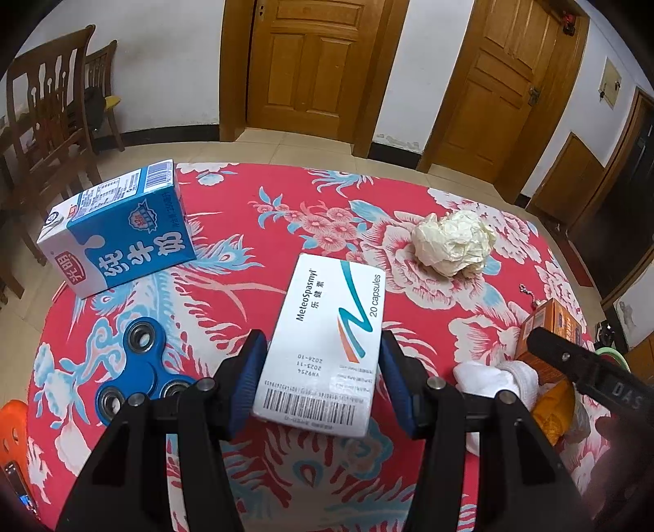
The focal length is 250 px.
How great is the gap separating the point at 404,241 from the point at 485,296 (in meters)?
0.088

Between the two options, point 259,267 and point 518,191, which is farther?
point 518,191

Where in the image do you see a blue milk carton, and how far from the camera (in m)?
(118,233), 0.114 m

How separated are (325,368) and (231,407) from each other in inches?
1.79

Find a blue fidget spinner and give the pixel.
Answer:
(139, 372)

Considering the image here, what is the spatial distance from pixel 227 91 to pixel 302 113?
54.7 centimetres

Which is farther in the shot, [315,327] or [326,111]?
[326,111]

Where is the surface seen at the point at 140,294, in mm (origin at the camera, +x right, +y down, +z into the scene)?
(-125, 16, 138)

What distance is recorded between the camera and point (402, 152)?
146.1 cm

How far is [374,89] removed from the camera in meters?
1.148

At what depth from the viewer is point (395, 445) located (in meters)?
0.108

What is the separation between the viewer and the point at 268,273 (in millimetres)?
166

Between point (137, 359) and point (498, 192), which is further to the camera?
point (498, 192)

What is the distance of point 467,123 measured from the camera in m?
1.396

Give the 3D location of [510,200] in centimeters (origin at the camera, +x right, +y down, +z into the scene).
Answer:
(156.0, -58.5, 161.5)

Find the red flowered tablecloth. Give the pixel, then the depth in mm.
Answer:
(245, 229), 189 mm

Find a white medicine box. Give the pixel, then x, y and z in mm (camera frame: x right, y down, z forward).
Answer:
(327, 343), at (1, 32, 109)

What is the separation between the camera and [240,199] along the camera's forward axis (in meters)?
0.212

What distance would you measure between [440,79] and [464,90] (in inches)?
14.03

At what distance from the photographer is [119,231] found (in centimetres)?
11.3

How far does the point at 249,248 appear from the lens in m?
0.178
